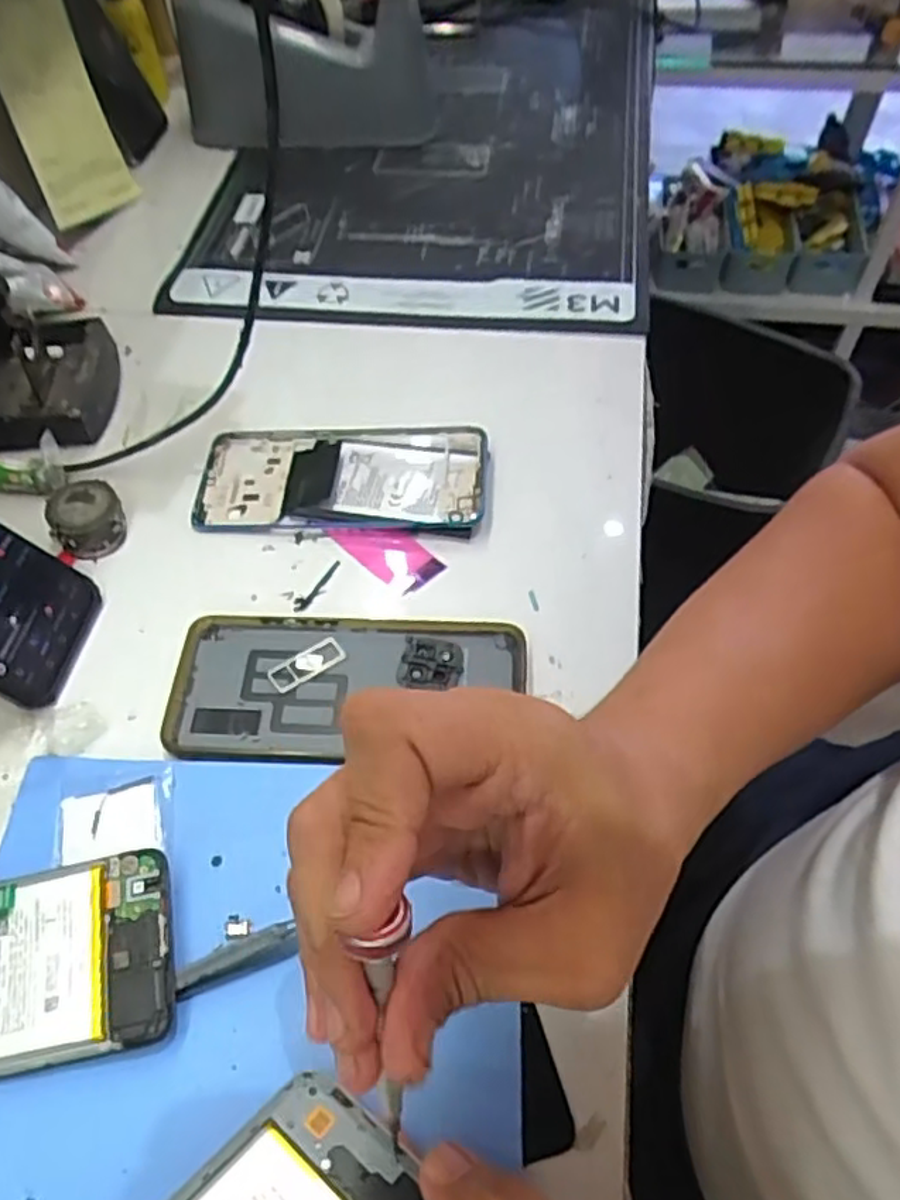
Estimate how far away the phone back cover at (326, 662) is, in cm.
38.7
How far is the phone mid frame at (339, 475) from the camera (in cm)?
46.4
